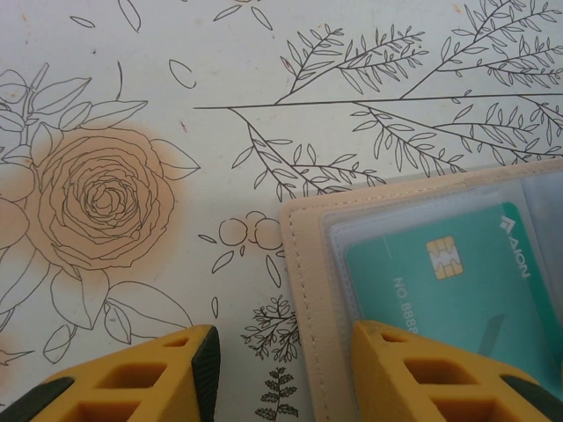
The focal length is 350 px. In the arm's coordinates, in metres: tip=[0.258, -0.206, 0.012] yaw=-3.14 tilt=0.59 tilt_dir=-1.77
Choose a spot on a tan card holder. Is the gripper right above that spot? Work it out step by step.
Tan card holder: pixel (331, 382)
Where the gripper would land: (282, 335)
Gap right in the picture ≈ 0.014 m
Gap up in the picture ≈ -0.014 m
Picture right, in the arm's axes = (cos(yaw), sin(yaw)) = (cos(-3.14), sin(-3.14)) = (-1.000, -0.002)
Picture up, in the arm's axes = (-sin(yaw), cos(yaw)) = (0.002, -1.000)
Move = gap right × picture right + gap up × picture up = 0.014 × (-1.000, -0.002) + (-0.014) × (0.002, -1.000) = (-0.014, 0.014) m
Goal = tip + move = (0.258, -0.206) + (-0.014, 0.014) = (0.244, -0.192) m
Length of the move = √((-0.014)² + 0.014²) = 0.01980 m
Lined up (within 0.02 m)? 0.01980 < 0.02, so yes
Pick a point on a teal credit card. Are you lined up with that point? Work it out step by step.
Teal credit card: pixel (456, 280)
Where the gripper would land: (282, 335)
Gap right in the picture ≈ 0.050 m
Gap up in the picture ≈ 0.014 m
Picture right, in the arm's axes = (cos(yaw), sin(yaw)) = (cos(-3.14), sin(-3.14)) = (-1.000, -0.002)
Picture up, in the arm's axes = (-sin(yaw), cos(yaw)) = (0.002, -1.000)
Move = gap right × picture right + gap up × picture up = 0.050 × (-1.000, -0.002) + 0.014 × (0.002, -1.000) = (-0.050, -0.014) m
Goal = tip + move = (0.258, -0.206) + (-0.050, -0.014) = (0.208, -0.220) m
Length of the move = √((-0.050)² + (-0.014)²) = 0.052 m
Lined up (within 0.02 m)? 0.052 ≥ 0.02, so no
